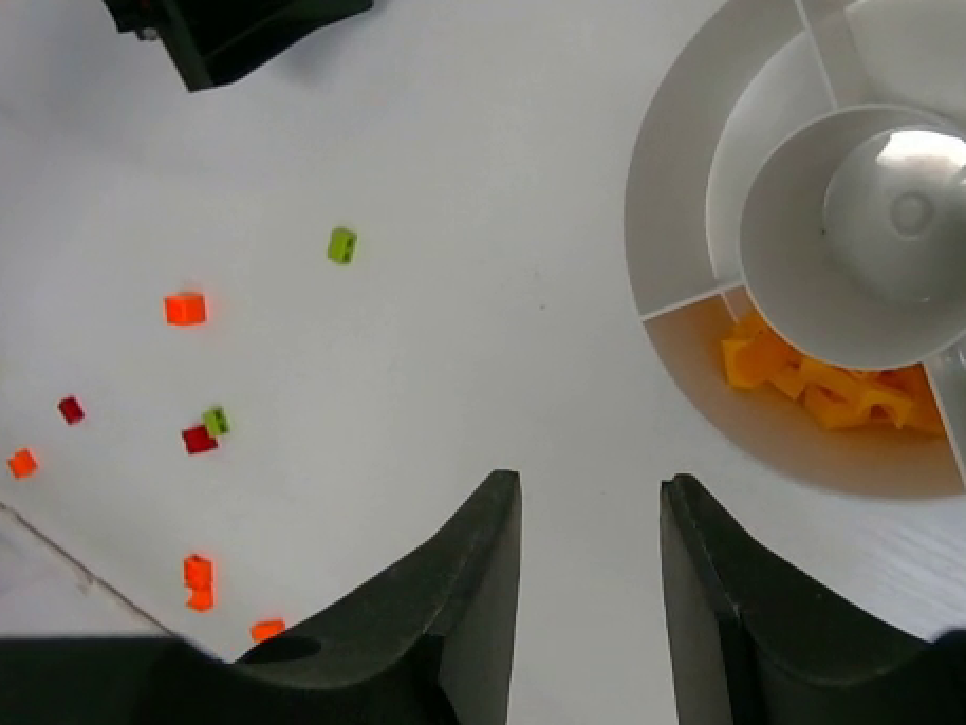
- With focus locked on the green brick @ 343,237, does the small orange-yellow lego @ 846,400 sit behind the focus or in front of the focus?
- In front of the focus.
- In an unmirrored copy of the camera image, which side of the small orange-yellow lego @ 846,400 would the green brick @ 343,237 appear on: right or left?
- Left.
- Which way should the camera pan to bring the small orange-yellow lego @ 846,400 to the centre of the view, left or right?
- Right.
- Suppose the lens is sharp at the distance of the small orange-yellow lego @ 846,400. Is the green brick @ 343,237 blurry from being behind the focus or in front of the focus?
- Behind the focus.
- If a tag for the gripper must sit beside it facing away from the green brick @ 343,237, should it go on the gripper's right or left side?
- Right.
